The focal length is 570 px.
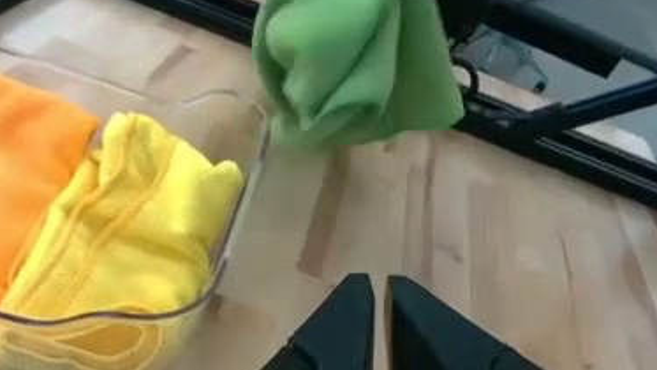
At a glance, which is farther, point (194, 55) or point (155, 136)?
point (194, 55)

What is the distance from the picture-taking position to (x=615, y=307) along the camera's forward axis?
18.21 inches

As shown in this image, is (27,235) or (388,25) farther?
(388,25)

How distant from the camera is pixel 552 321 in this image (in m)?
0.426

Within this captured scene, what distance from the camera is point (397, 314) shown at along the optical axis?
0.090 metres

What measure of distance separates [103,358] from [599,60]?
2.761ft

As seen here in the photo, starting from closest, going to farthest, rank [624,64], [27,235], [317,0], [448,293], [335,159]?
[27,235], [317,0], [448,293], [335,159], [624,64]

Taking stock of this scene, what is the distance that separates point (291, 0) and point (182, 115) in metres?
0.162

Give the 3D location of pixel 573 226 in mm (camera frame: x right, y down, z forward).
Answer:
(231, 39, 537)

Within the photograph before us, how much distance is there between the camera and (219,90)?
1.678 ft

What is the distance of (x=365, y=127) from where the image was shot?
0.380m

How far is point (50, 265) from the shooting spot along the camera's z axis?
0.277 metres

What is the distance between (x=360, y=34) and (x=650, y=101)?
371mm

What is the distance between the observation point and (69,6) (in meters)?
0.537

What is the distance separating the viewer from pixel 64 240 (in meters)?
0.291

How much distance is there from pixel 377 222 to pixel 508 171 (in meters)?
0.199

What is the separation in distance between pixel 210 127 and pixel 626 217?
42.7 cm

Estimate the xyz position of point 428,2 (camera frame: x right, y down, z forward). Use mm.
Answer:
(62, -111, 351)

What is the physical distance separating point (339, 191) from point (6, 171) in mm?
240

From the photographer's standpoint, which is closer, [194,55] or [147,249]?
[147,249]

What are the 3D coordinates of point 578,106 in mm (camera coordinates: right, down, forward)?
(255, -80, 582)

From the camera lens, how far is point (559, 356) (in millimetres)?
398

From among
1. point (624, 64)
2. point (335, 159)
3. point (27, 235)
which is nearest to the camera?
point (27, 235)
